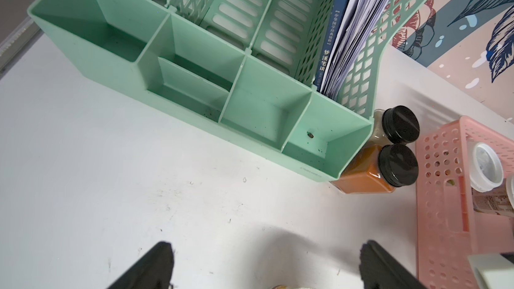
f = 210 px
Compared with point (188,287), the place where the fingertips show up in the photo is higher.
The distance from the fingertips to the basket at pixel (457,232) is 0.319 m.
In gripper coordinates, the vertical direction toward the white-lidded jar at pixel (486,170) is down.
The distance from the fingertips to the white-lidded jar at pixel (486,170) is 0.391 m.
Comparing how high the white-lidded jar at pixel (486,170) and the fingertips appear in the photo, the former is higher.
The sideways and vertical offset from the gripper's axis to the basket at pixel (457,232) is 0.252 m right and 0.149 m down.
